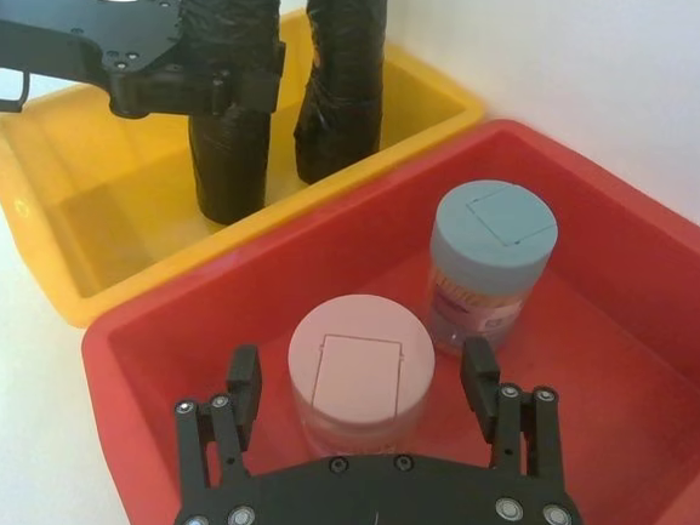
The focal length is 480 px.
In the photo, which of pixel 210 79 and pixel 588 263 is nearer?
pixel 210 79

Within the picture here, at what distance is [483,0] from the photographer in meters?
0.25

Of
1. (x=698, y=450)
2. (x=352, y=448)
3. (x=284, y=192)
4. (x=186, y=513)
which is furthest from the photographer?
(x=284, y=192)

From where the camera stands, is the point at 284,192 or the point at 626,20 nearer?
the point at 626,20

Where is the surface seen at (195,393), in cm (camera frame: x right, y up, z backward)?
(-7.7, -6.6, -23.6)

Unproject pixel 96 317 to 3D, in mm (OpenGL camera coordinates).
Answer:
(-101, -22, -187)

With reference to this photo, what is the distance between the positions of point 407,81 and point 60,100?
213 mm

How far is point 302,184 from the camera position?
1.073 feet

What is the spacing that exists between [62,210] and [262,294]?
183 mm

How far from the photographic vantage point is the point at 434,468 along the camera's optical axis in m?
0.11

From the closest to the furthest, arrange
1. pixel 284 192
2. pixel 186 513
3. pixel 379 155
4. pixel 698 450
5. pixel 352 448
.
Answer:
pixel 186 513, pixel 352 448, pixel 698 450, pixel 379 155, pixel 284 192

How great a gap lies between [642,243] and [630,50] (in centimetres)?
8.5

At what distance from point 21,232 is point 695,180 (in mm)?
303

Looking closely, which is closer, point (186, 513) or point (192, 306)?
point (186, 513)

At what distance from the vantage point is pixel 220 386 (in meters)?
0.24

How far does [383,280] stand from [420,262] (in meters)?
0.03

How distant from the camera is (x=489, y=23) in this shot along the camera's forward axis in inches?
10.10

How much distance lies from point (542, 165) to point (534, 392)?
142 mm

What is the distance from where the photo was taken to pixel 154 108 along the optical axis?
0.744 ft

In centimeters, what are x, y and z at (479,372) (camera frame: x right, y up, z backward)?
(4.3, -3.7, -15.8)

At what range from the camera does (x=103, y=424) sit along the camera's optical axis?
6.28 inches

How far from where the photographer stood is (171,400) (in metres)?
0.23

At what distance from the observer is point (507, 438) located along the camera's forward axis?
0.441 ft
